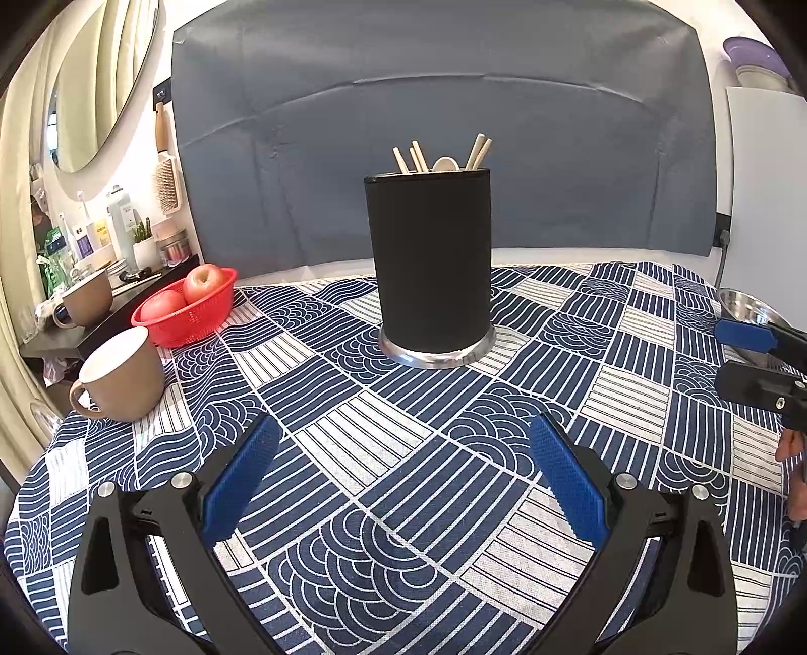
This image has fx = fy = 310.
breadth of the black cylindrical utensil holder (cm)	9.8
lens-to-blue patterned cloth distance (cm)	15.9
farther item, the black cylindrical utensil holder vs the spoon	spoon
